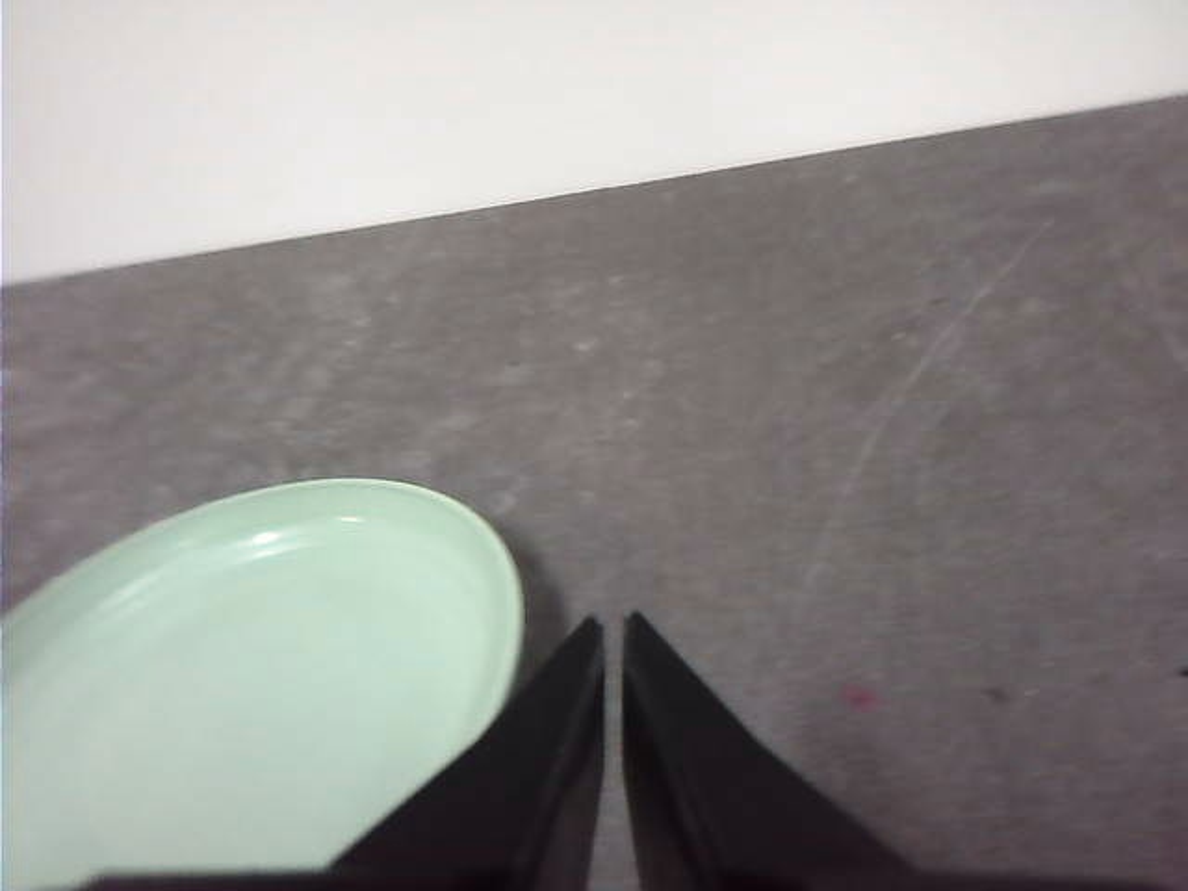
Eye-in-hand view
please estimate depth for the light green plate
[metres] 0.288 metres
